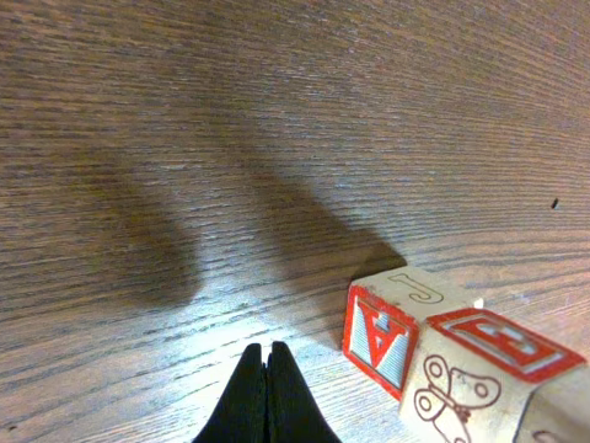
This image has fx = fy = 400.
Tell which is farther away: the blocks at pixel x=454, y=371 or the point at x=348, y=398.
It would be the point at x=348, y=398.
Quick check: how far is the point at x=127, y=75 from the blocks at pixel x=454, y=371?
The distance is about 0.102 m.
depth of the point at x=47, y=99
It's roughly 0.073 m from the lens.
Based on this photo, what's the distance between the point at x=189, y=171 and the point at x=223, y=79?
That's roughly 0.023 m.
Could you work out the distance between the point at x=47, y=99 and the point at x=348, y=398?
The distance is about 0.140 m.
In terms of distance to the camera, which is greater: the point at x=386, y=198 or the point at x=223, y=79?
I'd go with the point at x=386, y=198.
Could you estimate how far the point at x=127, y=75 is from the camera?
Close to 0.080 m.
